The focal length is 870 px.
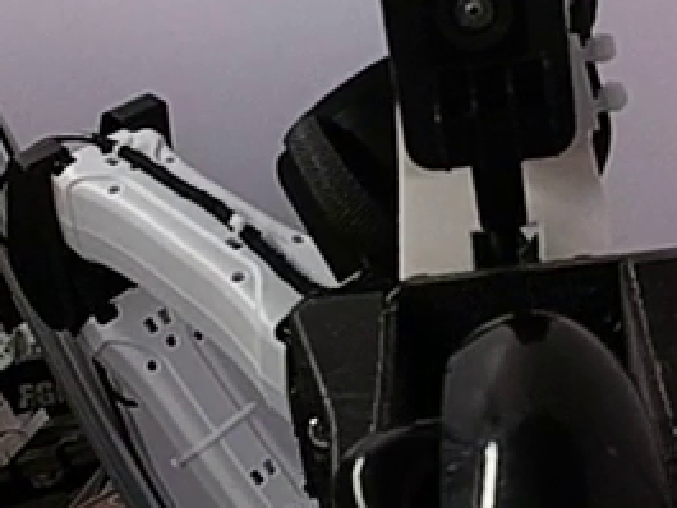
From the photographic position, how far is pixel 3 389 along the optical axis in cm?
132.9

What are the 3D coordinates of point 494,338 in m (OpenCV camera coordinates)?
(0.016, 0.009, 0.091)

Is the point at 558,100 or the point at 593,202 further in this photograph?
the point at 593,202

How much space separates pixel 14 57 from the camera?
0.686 m

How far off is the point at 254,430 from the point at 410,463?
40.4 cm

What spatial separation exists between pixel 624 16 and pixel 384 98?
380mm

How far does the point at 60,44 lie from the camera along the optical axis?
26.49 inches

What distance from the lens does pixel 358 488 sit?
8.6 cm

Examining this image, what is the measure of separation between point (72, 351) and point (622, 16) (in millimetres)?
526

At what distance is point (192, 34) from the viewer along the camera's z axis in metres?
0.645

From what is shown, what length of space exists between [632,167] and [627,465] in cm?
56.6

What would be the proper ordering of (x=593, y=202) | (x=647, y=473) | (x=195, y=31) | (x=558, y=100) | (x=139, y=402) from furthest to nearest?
(x=195, y=31)
(x=139, y=402)
(x=593, y=202)
(x=558, y=100)
(x=647, y=473)

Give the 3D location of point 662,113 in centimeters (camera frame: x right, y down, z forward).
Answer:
(23.0, -10.1, 58.6)

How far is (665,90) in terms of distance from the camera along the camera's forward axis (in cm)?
58.0

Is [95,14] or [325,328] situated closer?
[325,328]

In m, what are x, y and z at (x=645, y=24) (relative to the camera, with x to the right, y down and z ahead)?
(0.211, -0.162, 0.567)

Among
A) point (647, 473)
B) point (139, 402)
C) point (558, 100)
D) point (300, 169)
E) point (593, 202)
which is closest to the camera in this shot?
point (647, 473)

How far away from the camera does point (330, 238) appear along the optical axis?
27.9 centimetres

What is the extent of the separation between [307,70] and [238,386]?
0.261 meters

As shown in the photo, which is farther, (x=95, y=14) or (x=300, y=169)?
(x=95, y=14)

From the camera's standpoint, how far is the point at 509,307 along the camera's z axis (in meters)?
0.171

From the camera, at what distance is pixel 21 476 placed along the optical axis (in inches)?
49.64
